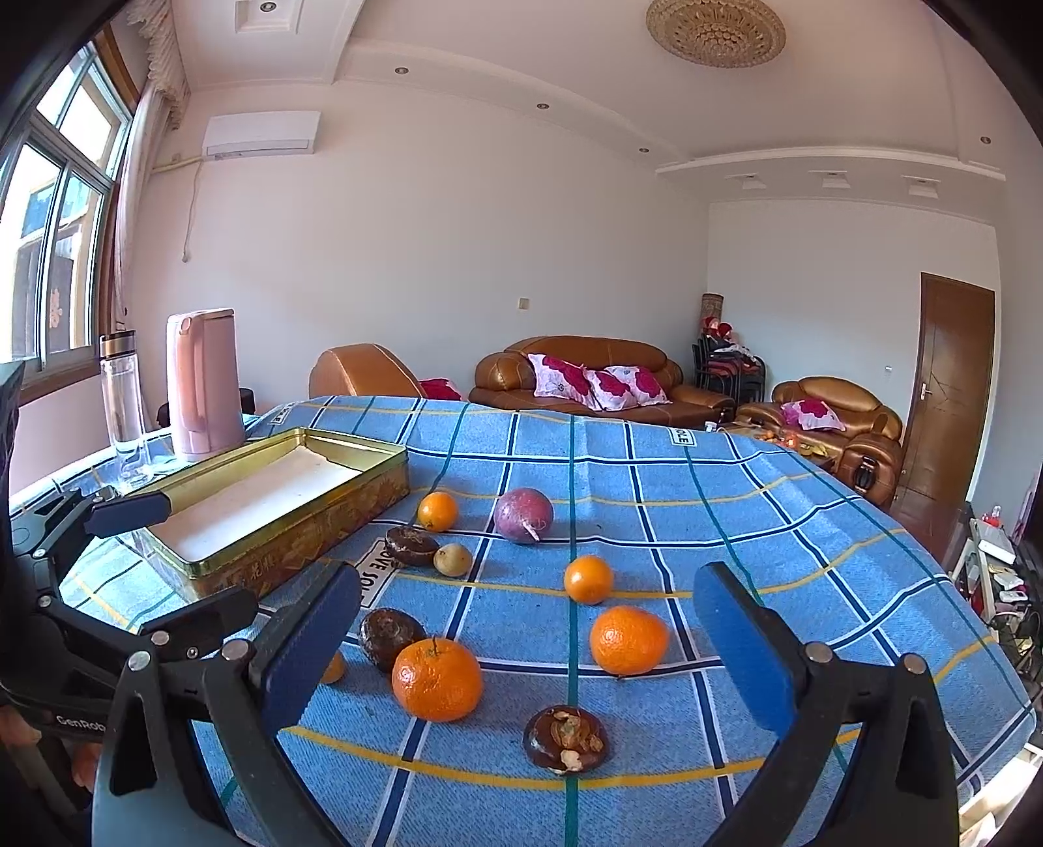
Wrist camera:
Q1. If a banner gradually covered the image from the bottom up, which of the purple round fruit located at (x=523, y=516) or the large orange located at (x=436, y=677) would be hidden first?
A1. the large orange

Q2. Ranked by vertical place in the image, with rank 1 nearest the top edge, which of the purple round fruit located at (x=523, y=516) or the large orange located at (x=436, y=677) has the lower-numbered rank?
A2. the purple round fruit

